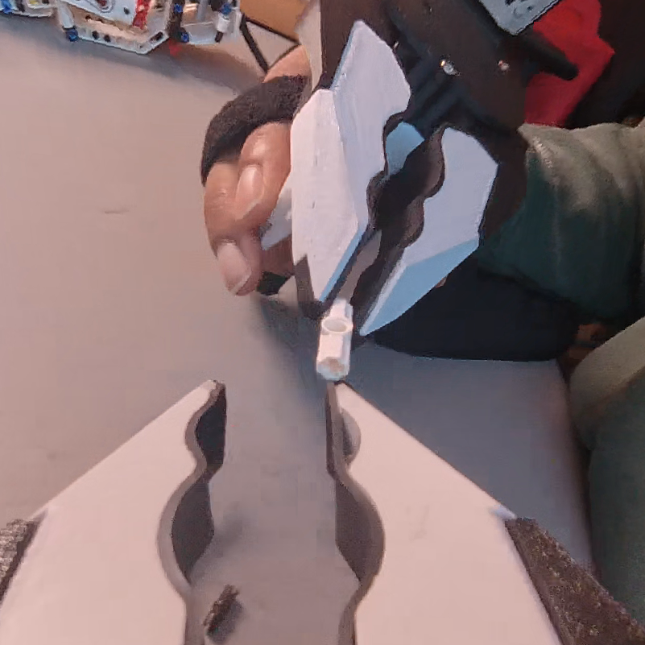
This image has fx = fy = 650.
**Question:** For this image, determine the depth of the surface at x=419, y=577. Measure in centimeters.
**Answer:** roughly 8.1 centimeters

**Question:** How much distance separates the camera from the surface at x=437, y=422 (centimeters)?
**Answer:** roughly 31.2 centimeters

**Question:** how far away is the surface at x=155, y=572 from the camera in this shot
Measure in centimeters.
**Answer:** roughly 8.0 centimeters

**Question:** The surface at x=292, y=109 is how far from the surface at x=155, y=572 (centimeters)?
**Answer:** roughly 16.5 centimeters

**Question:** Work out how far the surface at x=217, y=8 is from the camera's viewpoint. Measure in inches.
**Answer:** roughly 19.1 inches

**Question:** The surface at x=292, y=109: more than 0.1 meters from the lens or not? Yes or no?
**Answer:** yes

